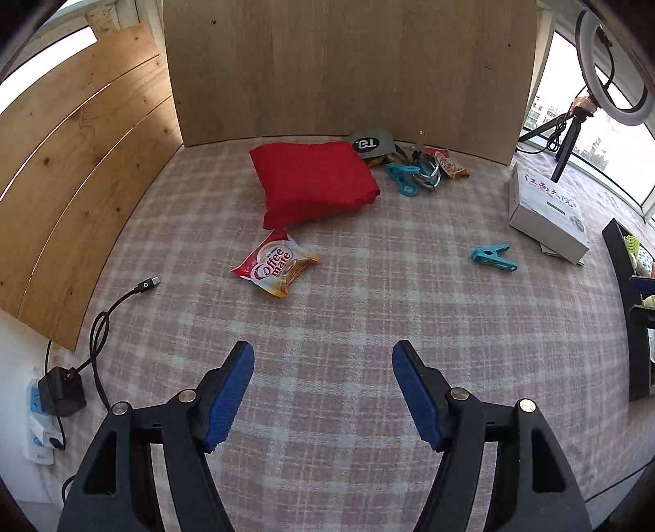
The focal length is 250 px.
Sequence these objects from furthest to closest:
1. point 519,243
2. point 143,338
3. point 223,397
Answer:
1. point 519,243
2. point 143,338
3. point 223,397

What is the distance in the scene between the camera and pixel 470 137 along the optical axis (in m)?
0.284

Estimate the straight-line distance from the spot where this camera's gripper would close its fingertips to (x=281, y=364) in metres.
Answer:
0.062

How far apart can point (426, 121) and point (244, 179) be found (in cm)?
26.0

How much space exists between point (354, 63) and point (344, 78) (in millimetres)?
26

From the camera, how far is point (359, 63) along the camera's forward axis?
9.11 inches

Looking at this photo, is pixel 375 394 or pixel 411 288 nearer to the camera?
pixel 375 394

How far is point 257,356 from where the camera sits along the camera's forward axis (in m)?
0.180

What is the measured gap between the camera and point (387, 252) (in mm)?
222

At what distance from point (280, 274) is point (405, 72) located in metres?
0.300

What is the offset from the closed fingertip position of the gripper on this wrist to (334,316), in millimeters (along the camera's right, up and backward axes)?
(9, 5, -64)

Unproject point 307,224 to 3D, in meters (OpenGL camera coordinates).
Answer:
(-0.016, 0.051, -0.239)

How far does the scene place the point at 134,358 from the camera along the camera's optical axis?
6.90 inches

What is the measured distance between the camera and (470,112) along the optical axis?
25.4 centimetres

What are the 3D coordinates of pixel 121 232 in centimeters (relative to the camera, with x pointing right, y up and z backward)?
(-27.0, 6.1, -25.2)

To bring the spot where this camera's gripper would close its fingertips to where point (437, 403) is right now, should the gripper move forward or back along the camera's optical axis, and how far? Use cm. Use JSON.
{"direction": "back", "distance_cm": 6.1}

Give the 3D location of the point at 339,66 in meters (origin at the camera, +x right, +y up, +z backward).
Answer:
(0.020, 0.270, -0.238)

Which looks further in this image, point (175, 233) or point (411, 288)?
point (175, 233)

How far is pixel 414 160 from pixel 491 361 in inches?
9.18

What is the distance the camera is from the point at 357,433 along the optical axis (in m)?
0.151

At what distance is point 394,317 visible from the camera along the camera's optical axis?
192mm

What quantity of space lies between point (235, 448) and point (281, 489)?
0.045m

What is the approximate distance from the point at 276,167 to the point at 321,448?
0.788 ft

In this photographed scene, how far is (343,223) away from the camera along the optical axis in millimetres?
239

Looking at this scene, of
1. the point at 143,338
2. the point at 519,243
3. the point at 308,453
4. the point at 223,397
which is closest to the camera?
the point at 223,397

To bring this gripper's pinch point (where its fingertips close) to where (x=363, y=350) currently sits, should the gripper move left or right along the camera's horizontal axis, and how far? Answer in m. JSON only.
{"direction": "right", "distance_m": 0.030}

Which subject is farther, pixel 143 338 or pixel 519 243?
pixel 519 243
